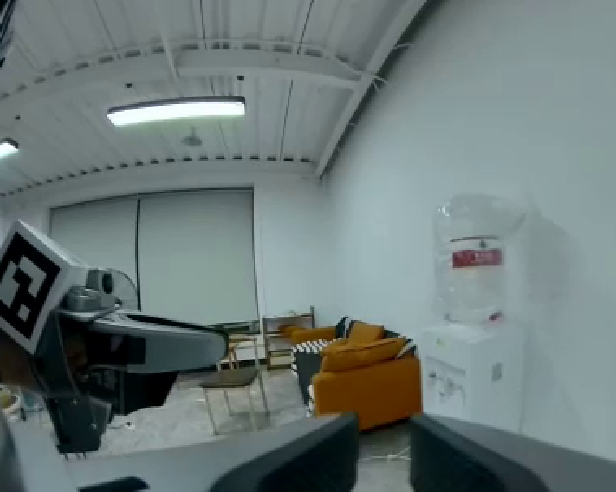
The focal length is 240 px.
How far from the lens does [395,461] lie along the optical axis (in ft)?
3.21

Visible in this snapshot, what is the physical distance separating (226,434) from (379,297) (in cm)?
159.3

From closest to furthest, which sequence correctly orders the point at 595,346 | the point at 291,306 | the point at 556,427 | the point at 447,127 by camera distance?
1. the point at 595,346
2. the point at 556,427
3. the point at 447,127
4. the point at 291,306

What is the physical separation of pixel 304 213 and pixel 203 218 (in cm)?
144.6

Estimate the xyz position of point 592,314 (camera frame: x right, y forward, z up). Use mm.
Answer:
(798, 381, -162)

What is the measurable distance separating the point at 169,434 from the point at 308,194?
3.27 metres

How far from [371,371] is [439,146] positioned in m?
1.32

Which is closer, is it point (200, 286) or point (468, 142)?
point (468, 142)

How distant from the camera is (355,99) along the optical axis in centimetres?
214.8

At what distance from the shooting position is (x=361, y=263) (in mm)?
2306

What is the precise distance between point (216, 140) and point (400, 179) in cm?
255.4

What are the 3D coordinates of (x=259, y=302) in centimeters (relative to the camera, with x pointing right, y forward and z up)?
(-67.9, 336.5, -75.1)

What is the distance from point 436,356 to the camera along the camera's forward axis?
2.396 feet

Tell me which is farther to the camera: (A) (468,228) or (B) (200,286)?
(B) (200,286)

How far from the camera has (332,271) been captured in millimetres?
3442

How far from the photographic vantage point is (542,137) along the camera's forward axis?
1.922ft

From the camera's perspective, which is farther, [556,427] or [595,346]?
[556,427]

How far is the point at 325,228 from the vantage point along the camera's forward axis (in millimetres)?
3655

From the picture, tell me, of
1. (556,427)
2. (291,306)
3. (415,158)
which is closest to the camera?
(556,427)

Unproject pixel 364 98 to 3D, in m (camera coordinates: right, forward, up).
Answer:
(0.494, 2.347, 1.519)

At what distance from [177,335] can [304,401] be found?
6.628 feet

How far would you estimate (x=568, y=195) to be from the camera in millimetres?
497

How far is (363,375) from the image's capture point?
123.8cm
